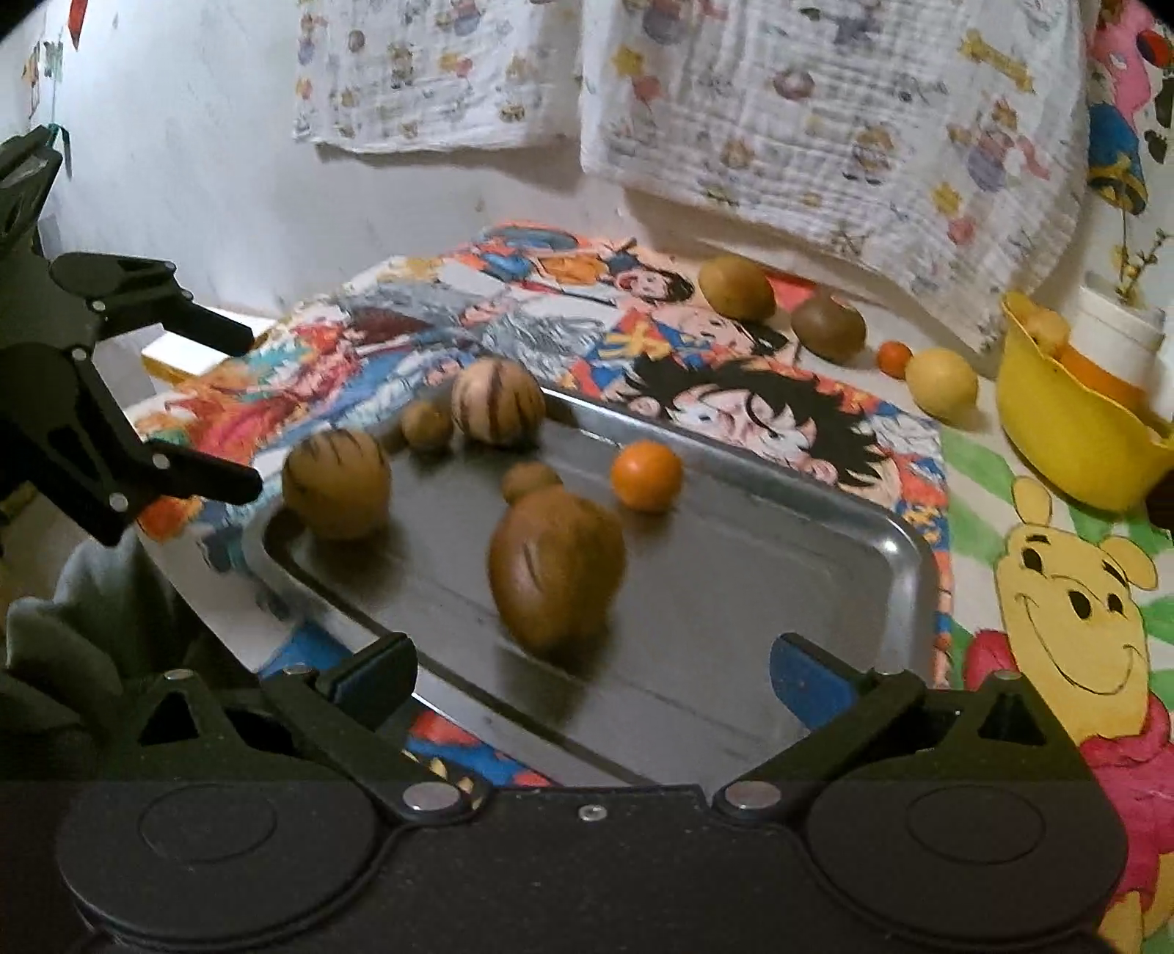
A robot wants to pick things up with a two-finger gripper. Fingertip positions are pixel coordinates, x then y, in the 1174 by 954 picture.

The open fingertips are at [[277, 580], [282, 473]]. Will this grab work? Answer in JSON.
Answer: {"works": false, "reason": "slips"}

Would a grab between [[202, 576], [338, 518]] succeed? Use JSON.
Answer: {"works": false, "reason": "finger_hits_object"}

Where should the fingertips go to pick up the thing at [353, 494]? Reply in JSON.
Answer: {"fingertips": [[282, 531], [404, 478]]}

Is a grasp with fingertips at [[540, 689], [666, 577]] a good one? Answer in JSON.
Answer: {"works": false, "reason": "slips"}

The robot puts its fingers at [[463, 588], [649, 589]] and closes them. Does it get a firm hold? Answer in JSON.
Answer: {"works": true}

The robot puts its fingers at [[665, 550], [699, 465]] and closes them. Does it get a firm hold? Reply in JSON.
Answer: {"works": false, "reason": "slips"}

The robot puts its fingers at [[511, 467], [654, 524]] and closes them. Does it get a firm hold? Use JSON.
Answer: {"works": false, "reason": "slips"}

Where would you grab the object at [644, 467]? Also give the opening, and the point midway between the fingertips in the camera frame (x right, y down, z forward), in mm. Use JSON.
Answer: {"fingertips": [[576, 462], [719, 518]], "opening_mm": 81, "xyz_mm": [26, -9, 277]}

